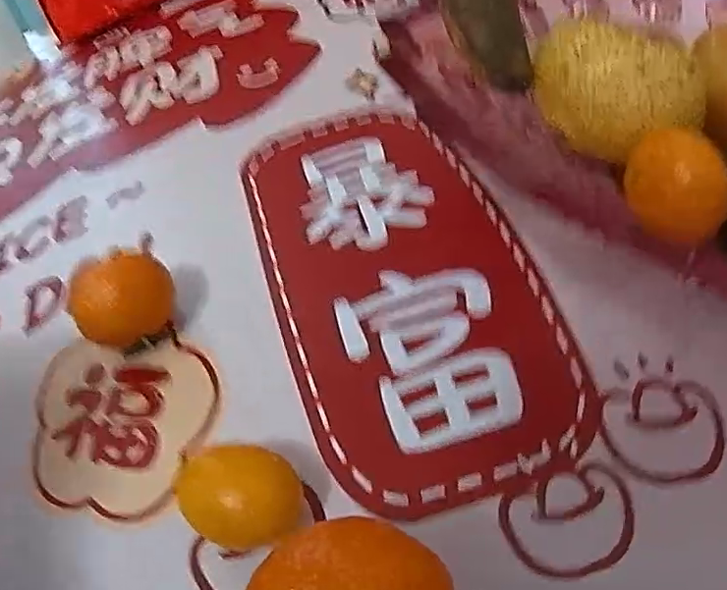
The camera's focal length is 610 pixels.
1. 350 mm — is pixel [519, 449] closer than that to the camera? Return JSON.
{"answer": true}
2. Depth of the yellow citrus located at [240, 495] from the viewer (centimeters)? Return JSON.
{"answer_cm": 15.1}
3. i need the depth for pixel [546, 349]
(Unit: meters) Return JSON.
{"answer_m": 0.194}
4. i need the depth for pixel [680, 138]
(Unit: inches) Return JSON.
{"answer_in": 7.3}
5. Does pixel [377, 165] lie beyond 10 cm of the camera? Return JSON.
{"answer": true}
